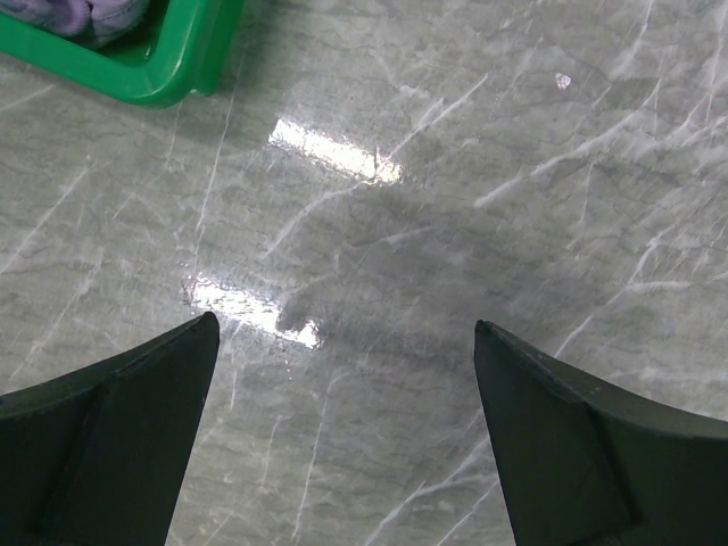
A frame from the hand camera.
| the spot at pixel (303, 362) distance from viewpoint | 22.2 cm. |
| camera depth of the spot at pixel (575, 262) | 21.0 cm. |
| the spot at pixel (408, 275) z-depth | 21.3 cm. |
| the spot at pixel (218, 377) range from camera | 22.5 cm. |
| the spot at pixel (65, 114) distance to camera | 20.8 cm. |
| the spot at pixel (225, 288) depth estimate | 21.8 cm. |
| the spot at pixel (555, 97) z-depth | 19.9 cm. |
